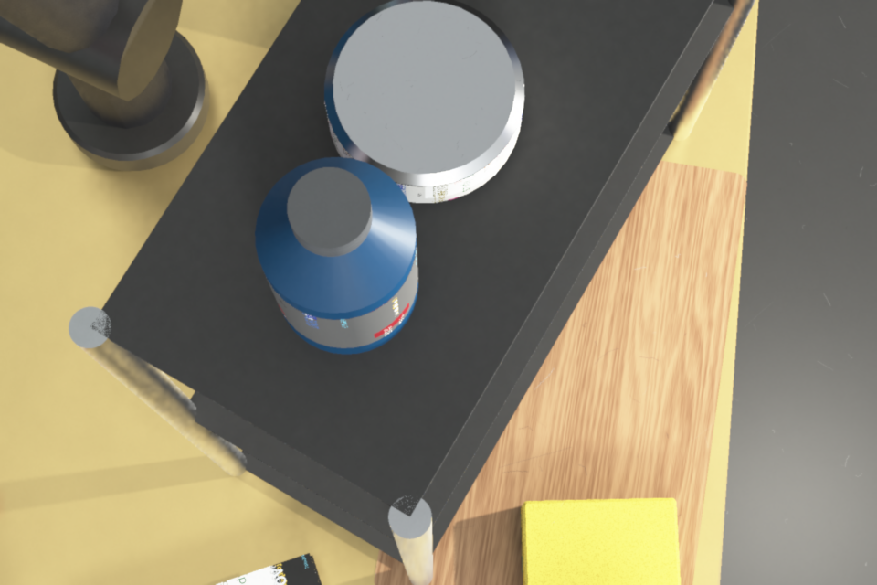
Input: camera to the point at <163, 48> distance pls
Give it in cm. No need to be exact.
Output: 112 centimetres
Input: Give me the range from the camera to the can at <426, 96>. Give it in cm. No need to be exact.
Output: 68 centimetres
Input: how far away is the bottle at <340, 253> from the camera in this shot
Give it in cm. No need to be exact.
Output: 59 centimetres
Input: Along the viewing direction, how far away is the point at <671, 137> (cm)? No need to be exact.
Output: 126 centimetres
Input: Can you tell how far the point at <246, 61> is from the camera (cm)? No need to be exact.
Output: 128 centimetres
